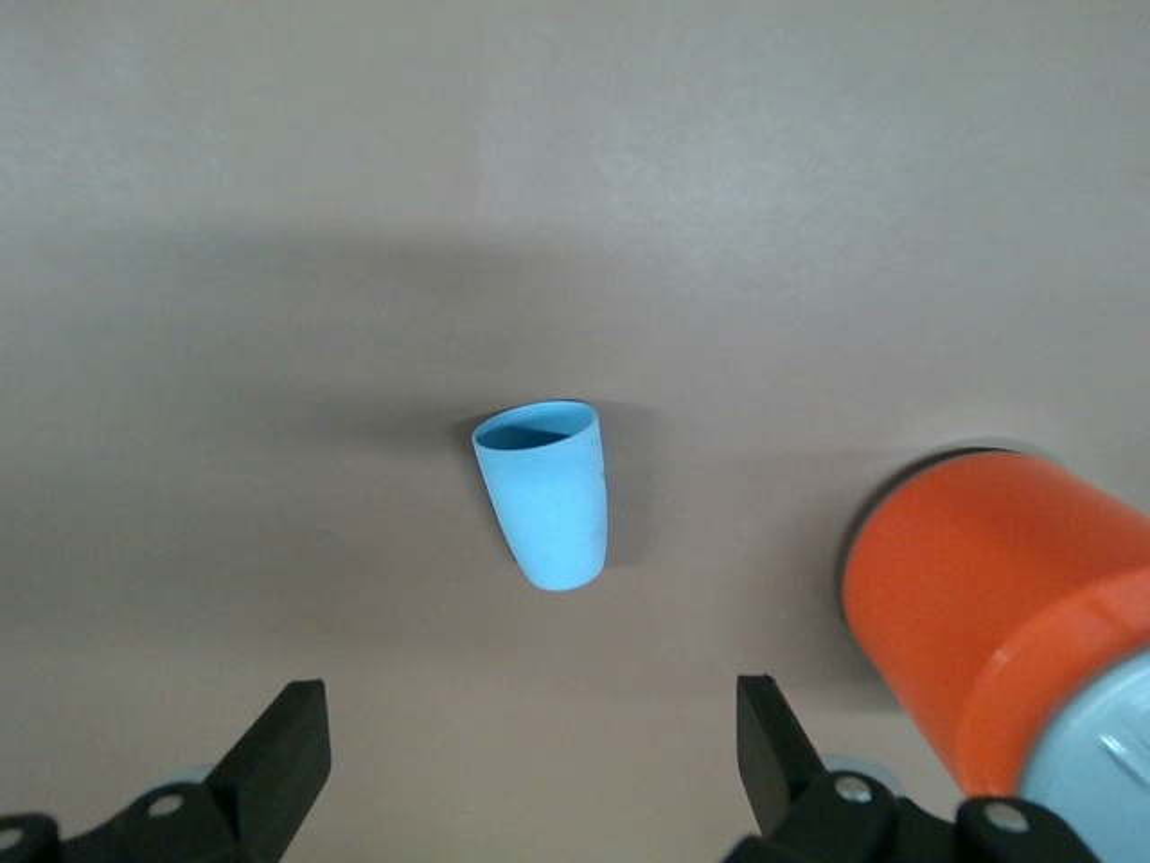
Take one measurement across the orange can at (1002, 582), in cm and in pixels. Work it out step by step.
Physical size: about 16.1 cm
Endpoints: (898, 699), (1089, 486)
Size in the image = sqrt((1089 - 898)^2 + (699 - 486)^2) = 286 px
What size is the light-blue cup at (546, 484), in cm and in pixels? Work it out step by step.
Physical size: about 12.0 cm
Endpoints: (530, 404), (567, 588)
Size in the image = sqrt((567 - 530)^2 + (588 - 404)^2) = 188 px
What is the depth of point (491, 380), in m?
0.45
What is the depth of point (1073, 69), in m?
0.39
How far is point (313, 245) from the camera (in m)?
0.43
